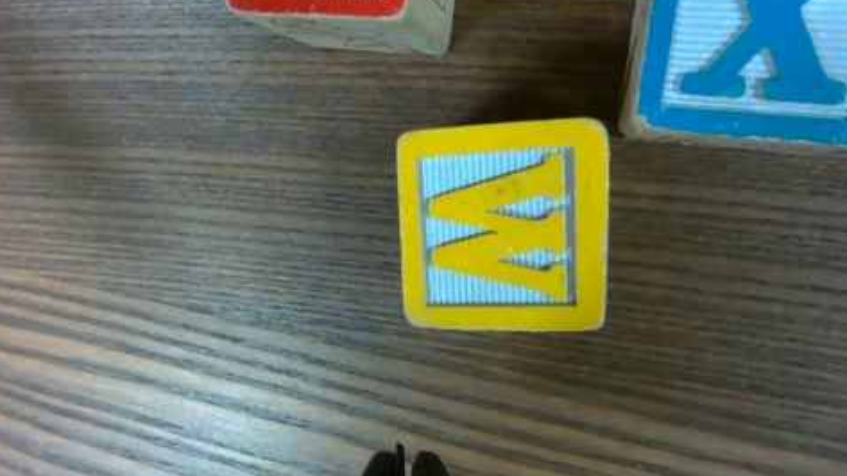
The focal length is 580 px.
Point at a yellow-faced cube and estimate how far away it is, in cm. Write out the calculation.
Location: (505, 185)
Opposite edges: (503, 124), (503, 330)
Span in the image = 330 - 124 = 206 px
Real span ~ 3.0 cm
Depth = focal length * real span / span in the image = 580 * 3.0 / 206 = 8.4 cm
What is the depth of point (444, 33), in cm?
10.3
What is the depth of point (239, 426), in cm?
14.0
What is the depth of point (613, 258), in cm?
10.9
